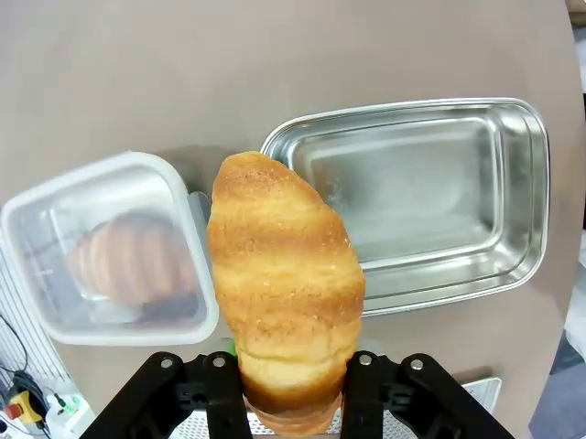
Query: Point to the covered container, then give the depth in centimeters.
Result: (46, 292), 23.6 centimeters
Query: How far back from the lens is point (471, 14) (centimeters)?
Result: 18.7
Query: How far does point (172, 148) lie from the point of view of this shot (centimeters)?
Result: 23.7
